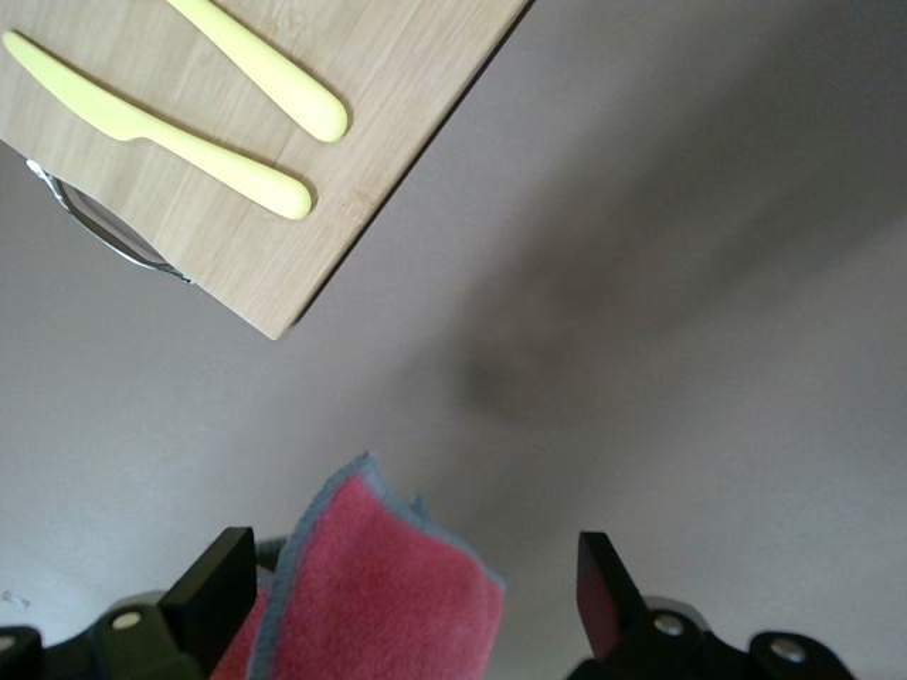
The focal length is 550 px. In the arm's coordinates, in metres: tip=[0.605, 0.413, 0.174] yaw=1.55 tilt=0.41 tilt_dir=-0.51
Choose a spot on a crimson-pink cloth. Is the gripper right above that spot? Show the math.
Crimson-pink cloth: pixel (379, 594)
Going straight down, the gripper lands at: (496, 309)
Error right in the image ≈ -0.011 m
Error up in the image ≈ -0.012 m
Image right, in the arm's axes = (cos(yaw), sin(yaw)) = (cos(1.55), sin(1.55)) = (0.021, 1.000)
Image up, in the arm's axes = (-sin(yaw), cos(yaw)) = (-1.000, 0.021)
Move = error right × image right + error up × image up = -0.011 × (0.021, 1.000) + (-0.012) × (-1.000, 0.021) = (0.012, -0.011) m
Target = tip + move = (0.605, 0.413) + (0.012, -0.011) = (0.617, 0.402) m
Length of the move = √(0.012² + (-0.011)²) = 0.016 m
Lined up (within 0.02 m)? 0.016 < 0.02, so yes
